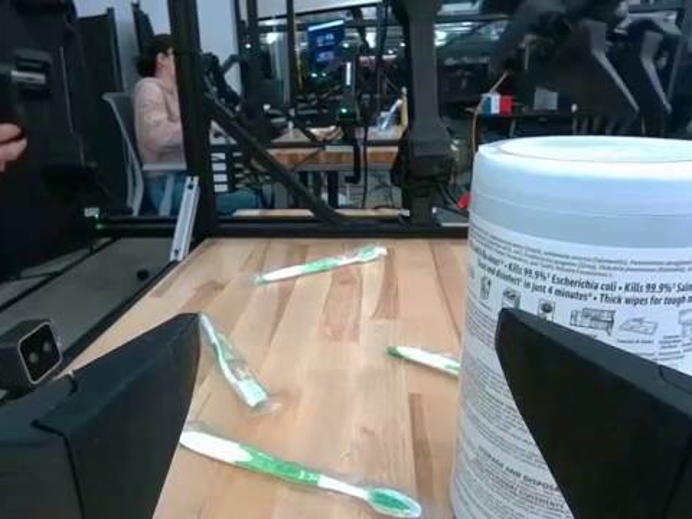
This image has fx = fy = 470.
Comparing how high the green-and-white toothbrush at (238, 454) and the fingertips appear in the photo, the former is lower.
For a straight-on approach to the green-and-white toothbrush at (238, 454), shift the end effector 2.5 inches left and 7.2 inches down.
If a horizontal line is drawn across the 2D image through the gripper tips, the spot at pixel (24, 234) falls above it.
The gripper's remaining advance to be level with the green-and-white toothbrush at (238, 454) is 6.3 inches.
